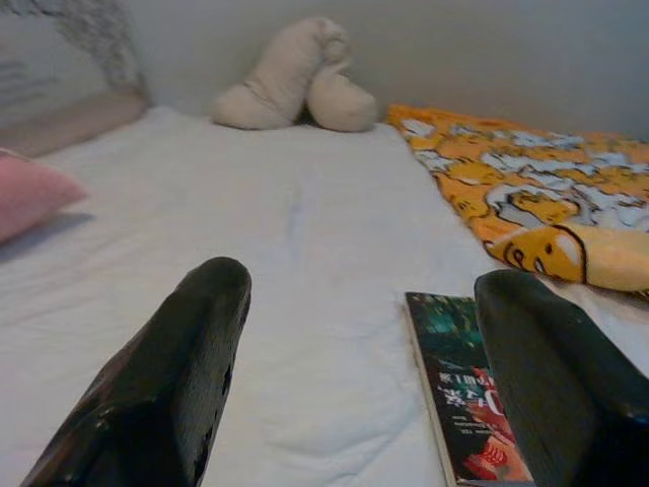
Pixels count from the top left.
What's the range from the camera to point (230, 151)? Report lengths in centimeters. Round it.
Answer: 90 cm from the camera.
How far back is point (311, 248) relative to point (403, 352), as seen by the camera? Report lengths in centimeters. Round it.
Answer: Just about 17 cm.
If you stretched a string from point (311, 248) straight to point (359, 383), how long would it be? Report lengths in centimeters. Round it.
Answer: Approximately 24 cm.
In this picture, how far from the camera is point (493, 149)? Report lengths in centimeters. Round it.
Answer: It's about 101 cm away.
